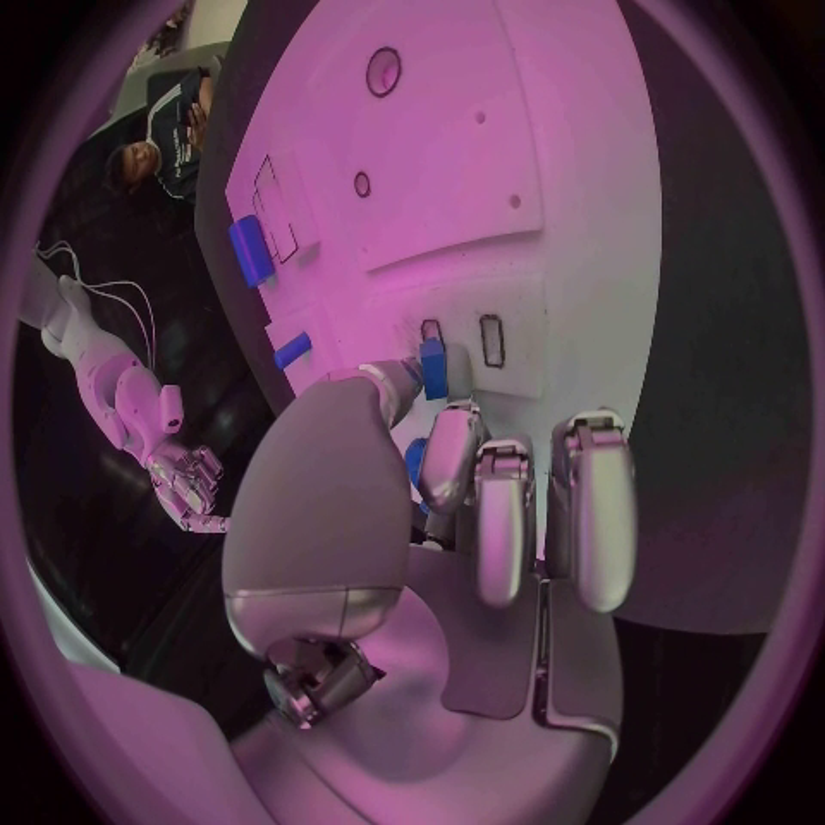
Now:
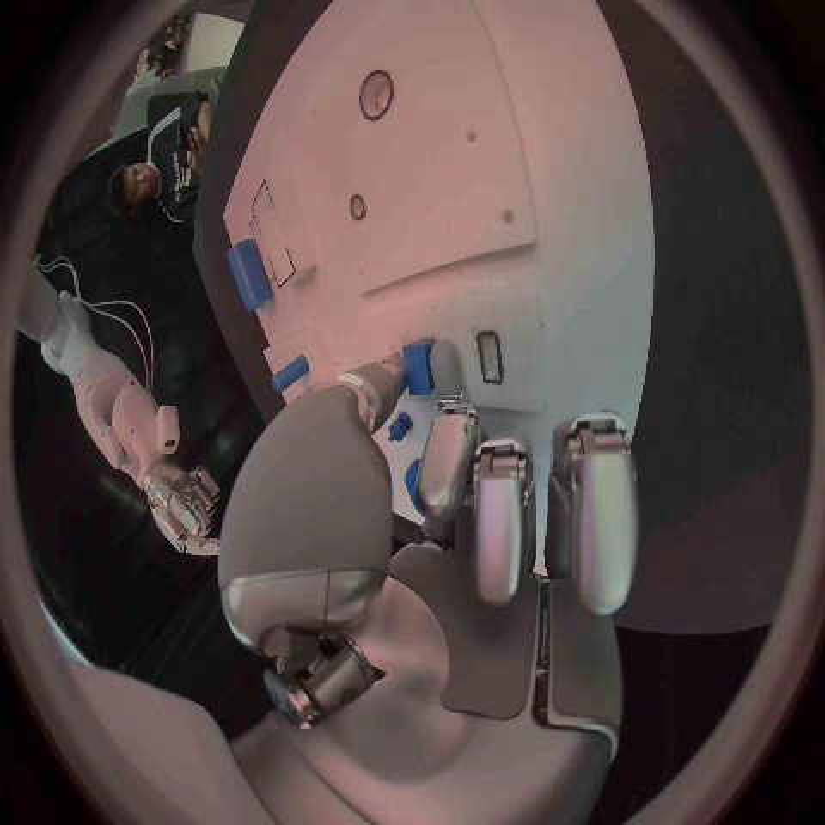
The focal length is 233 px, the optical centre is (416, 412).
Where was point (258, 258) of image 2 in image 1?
[260, 234]
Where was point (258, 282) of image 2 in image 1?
[260, 258]
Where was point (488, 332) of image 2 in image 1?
[492, 316]
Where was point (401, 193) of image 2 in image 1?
[407, 172]
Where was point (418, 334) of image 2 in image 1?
[421, 315]
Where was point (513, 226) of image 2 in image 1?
[519, 210]
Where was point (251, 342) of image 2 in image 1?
[253, 318]
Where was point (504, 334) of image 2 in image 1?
[507, 318]
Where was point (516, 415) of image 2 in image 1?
[517, 399]
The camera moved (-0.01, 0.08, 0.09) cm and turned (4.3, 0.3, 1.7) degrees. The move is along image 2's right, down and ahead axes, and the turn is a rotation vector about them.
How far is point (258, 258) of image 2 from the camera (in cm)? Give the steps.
In image 1: (260, 234)
Lens distortion: too large to triangulate
Depth by eye ~ 19.0 cm
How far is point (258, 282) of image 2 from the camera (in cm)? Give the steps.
In image 1: (260, 258)
Lens distortion: too large to triangulate
Depth by eye ~ 19.6 cm
